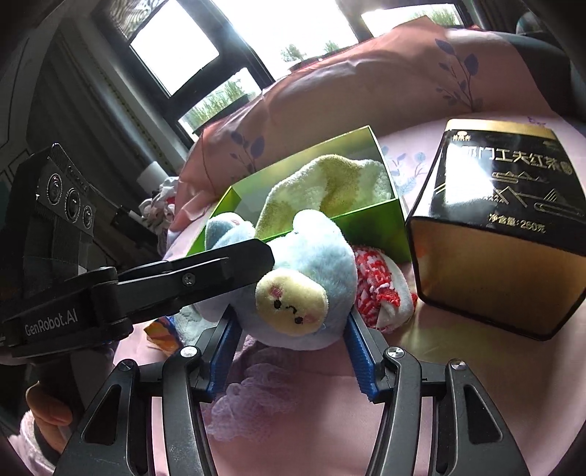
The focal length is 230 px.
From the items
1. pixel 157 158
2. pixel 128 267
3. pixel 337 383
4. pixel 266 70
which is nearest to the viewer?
pixel 337 383

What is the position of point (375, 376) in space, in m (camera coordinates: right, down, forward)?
(0.030, 0.045, 0.067)

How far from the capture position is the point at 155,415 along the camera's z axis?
0.19 meters

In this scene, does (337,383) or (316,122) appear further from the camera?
(316,122)

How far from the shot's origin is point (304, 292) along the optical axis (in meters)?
0.09

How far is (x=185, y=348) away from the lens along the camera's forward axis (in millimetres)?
76

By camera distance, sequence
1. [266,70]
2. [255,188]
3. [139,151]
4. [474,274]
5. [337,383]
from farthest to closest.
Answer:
[139,151] > [266,70] > [255,188] > [337,383] > [474,274]

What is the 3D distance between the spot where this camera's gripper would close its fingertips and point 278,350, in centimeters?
6.0

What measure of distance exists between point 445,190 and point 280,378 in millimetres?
169

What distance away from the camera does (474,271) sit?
0.310ft

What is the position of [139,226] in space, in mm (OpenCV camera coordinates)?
(-943, -152, 1167)

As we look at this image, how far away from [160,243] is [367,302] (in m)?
0.84

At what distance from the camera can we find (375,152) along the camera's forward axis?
294 millimetres

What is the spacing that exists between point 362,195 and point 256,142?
0.39 meters

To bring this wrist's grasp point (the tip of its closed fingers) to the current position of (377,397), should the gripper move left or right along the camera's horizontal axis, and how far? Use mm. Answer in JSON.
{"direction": "right", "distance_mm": 29}

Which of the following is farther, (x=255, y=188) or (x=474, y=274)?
(x=255, y=188)

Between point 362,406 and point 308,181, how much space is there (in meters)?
0.24

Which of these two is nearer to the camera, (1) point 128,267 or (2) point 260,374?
(2) point 260,374

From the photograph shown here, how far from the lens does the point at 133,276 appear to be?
0.07 m

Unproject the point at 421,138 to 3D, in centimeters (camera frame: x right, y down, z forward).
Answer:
(22.8, -19.6, 31.3)

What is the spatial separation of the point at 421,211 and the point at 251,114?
1.832 feet

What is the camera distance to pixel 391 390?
2.39 inches

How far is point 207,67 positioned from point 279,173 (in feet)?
3.65

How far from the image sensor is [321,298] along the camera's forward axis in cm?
8.7

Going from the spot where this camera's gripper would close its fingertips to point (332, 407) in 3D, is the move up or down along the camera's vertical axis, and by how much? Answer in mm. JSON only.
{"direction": "down", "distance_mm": 78}

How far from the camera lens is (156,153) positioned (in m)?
1.15

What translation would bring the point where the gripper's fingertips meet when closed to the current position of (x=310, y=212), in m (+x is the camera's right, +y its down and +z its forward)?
(0.010, -0.059, 0.001)
